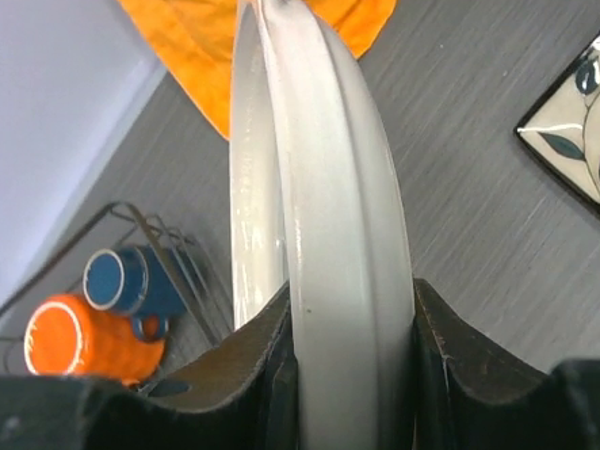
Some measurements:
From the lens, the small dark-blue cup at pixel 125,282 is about four hundred thirty-three millimetres away.
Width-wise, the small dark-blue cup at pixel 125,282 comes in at fifty-five millimetres.
